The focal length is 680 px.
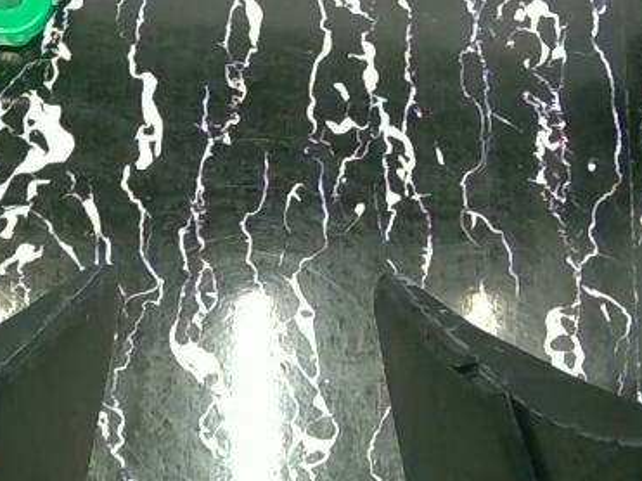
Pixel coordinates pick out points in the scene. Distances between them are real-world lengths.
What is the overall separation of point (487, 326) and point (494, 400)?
0.33 meters

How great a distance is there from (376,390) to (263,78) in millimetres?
183

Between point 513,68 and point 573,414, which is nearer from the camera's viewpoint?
point 573,414

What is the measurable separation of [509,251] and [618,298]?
0.08m

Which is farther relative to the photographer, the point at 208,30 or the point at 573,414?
the point at 208,30

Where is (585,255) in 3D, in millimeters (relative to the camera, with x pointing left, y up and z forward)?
(-159, -8, 426)

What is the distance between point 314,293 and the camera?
37.3 centimetres

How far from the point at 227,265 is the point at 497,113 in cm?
18.8

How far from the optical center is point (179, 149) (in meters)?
0.35

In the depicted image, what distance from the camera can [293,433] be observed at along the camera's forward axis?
14.42 inches

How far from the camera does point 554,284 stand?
418 mm

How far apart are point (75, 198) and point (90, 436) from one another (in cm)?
23.4

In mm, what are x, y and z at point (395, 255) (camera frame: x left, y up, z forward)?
(-41, -8, 388)

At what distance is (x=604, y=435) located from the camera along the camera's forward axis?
6.5cm

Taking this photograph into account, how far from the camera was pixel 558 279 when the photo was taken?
16.50 inches

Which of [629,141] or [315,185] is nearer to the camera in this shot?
[315,185]

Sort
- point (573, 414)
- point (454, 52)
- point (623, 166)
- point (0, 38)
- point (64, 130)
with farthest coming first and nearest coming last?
point (623, 166)
point (454, 52)
point (64, 130)
point (0, 38)
point (573, 414)

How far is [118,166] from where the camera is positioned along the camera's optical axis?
0.34m

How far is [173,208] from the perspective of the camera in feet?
1.16

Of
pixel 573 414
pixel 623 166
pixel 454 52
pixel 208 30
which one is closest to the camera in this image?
pixel 573 414

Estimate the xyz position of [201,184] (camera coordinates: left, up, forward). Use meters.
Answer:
(0.064, 0.030, 0.357)

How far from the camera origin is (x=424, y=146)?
1.304ft

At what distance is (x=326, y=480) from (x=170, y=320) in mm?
120
